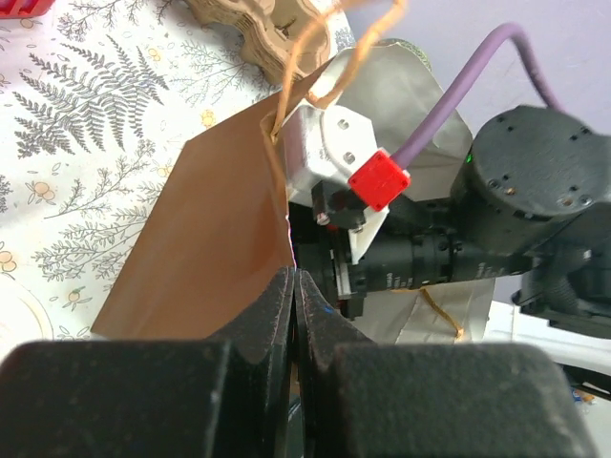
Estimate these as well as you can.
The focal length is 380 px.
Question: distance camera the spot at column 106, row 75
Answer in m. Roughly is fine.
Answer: Approximately 0.35 metres.

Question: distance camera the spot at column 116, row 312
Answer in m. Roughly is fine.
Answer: Approximately 0.30 metres.

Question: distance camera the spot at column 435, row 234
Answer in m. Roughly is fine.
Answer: Approximately 0.22 metres.

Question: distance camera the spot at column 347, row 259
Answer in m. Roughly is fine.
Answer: Approximately 0.20 metres.

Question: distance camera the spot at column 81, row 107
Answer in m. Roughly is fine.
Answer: Approximately 0.33 metres.

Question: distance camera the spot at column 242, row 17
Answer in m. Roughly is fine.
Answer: Approximately 0.39 metres.

